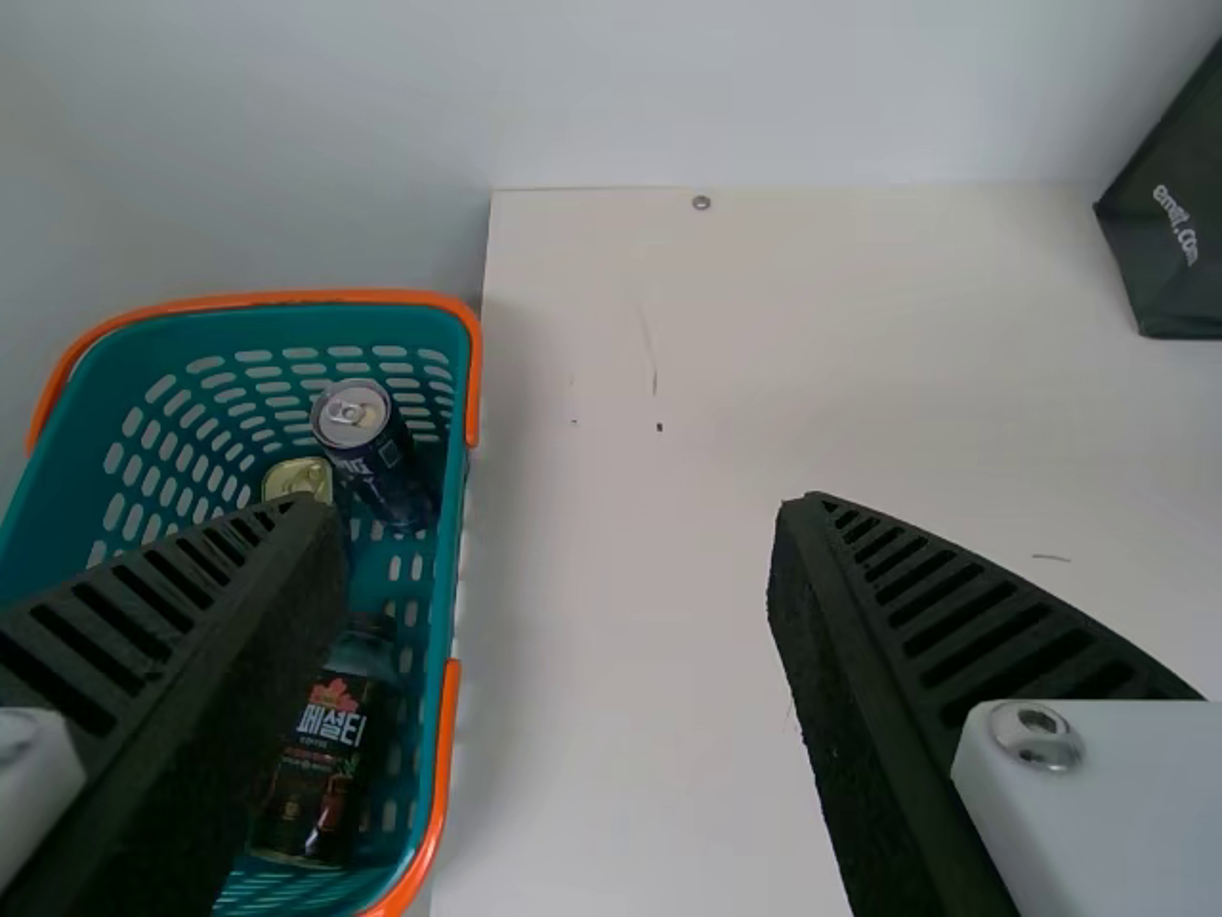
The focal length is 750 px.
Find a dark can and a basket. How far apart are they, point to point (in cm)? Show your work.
Dark can: at (363, 434), depth: about 49.3 cm
Basket: at (167, 411), depth: about 53.5 cm
Gap across the image: about 15.8 cm
Depth gap = 53.5 - 49.3 = 4.2 cm
Distance = sqrt(gap across the image^2 + depth gap^2) = sqrt(15.8^2 + 4.2^2) = 16.3 cm
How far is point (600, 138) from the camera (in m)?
0.564
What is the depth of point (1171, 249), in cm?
49.9
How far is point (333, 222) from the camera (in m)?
0.630
